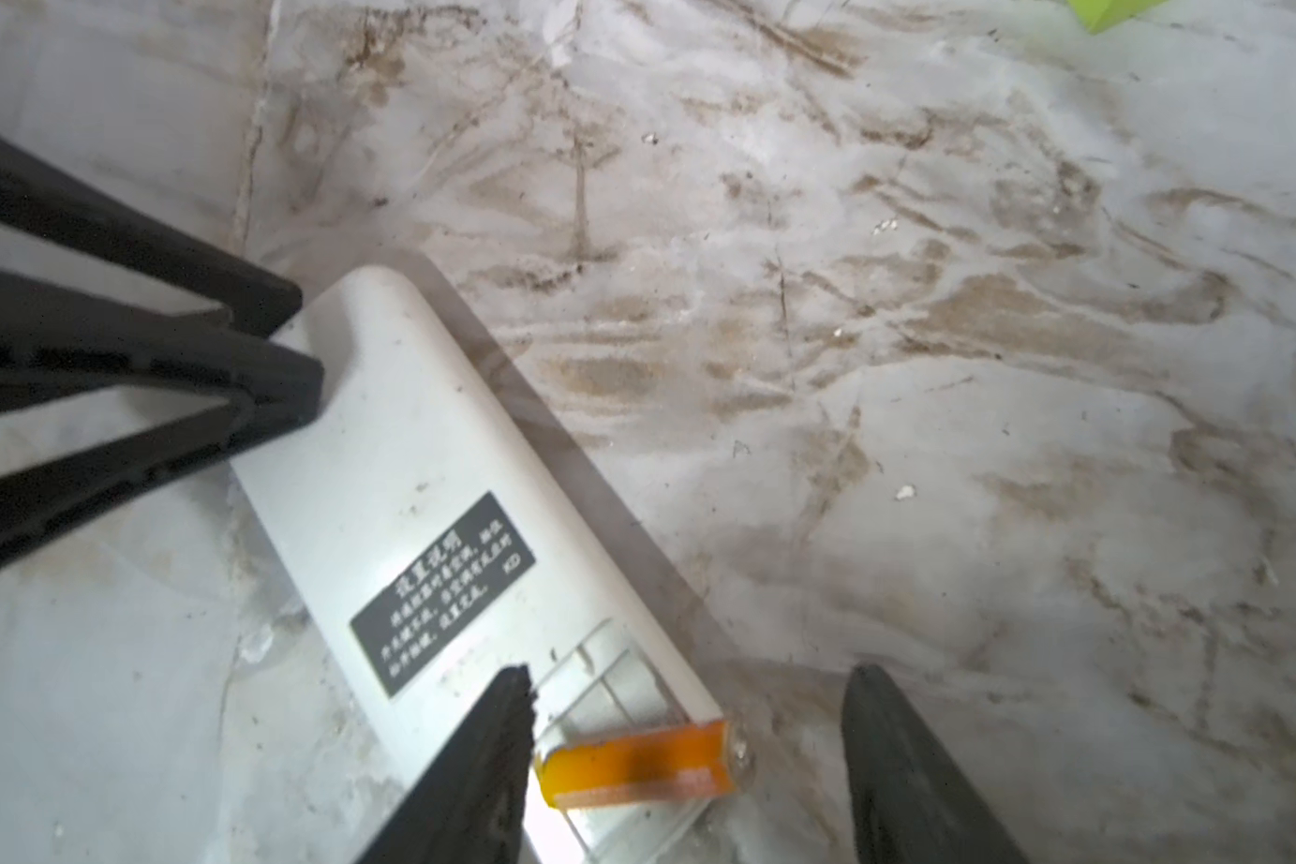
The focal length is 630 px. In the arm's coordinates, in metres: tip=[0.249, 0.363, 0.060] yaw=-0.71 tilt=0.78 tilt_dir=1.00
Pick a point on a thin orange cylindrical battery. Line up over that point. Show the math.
Thin orange cylindrical battery: at (669, 764)
Where the gripper would land: (709, 656)
Gap right in the image ≈ -0.004 m
Gap up in the image ≈ -0.012 m
Image right, in the arm's axes = (cos(yaw), sin(yaw)) = (cos(-0.71), sin(-0.71)) = (0.758, -0.652)
Image up, in the arm's axes = (-sin(yaw), cos(yaw)) = (0.652, 0.758)
Move = gap right · image right + gap up · image up = -0.004 · (0.758, -0.652) + (-0.012) · (0.652, 0.758) = (-0.011, -0.006) m
Goal = tip + move = (0.249, 0.363) + (-0.011, -0.006) = (0.238, 0.357) m
Length of the move = √((-0.011)² + (-0.006)²) = 0.013 m
Lined up before moving (within 0.02 m)? 0.013 < 0.02, so yes
